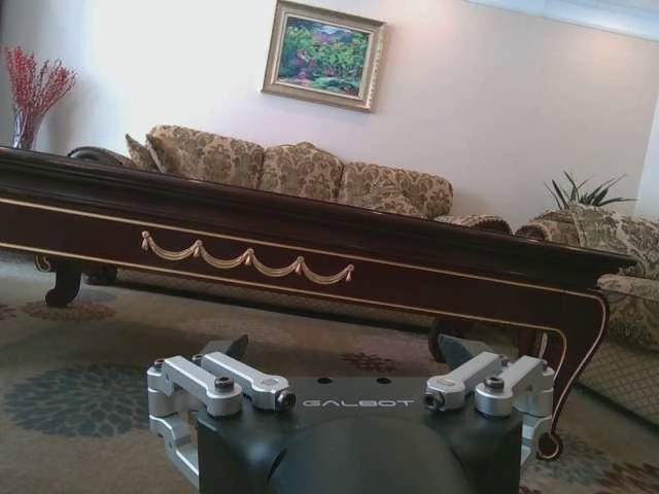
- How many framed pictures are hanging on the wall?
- There is one framed picture on the wall.
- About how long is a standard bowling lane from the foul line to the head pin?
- About 18 metres (60 feet)
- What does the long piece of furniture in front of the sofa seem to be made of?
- Dark polished wood
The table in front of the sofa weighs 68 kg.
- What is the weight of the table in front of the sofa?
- 68 kg
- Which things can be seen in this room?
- A dark table with gold trim, a patterned sofa, an armchair, a framed painting, a vase of red stems, a green plant, a patterned carpet and a robot gripper.
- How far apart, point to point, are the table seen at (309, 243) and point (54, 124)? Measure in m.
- 2.78 m
